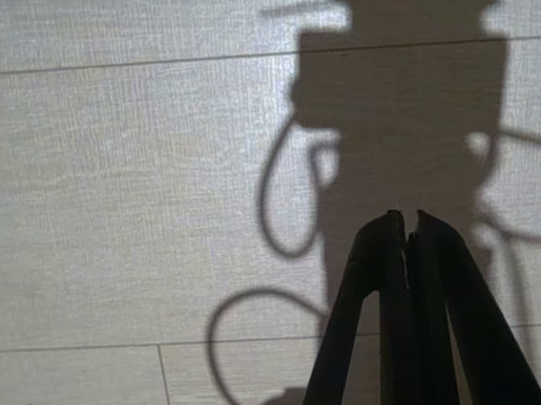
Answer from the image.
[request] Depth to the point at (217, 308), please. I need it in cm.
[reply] Roughly 49.0 cm from the viewpoint.
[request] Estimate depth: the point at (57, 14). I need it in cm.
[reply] It's about 45.2 cm away.
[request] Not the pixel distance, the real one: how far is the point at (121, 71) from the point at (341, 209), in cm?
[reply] Just about 16.6 cm.
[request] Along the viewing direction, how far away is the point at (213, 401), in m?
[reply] 0.511 m.
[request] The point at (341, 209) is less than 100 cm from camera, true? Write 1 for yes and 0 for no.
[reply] 1
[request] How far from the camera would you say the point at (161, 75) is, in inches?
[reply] I'd estimate 17.9 in.
